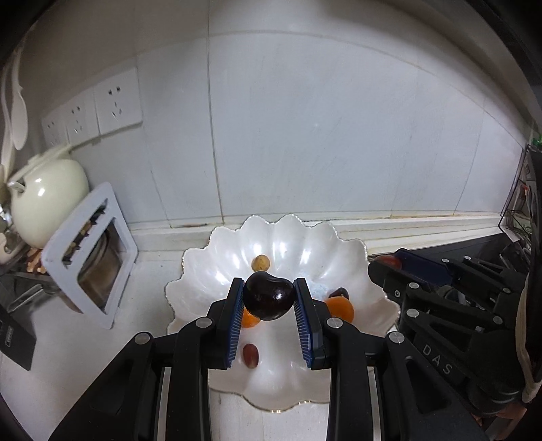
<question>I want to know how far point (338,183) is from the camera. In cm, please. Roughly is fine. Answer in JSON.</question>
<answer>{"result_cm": 34}</answer>
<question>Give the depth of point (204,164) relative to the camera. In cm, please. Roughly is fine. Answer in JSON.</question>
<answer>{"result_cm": 30}</answer>
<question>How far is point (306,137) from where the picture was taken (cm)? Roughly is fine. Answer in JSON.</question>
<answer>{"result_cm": 28}</answer>
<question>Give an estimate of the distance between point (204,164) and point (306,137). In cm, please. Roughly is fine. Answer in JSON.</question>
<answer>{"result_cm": 16}</answer>
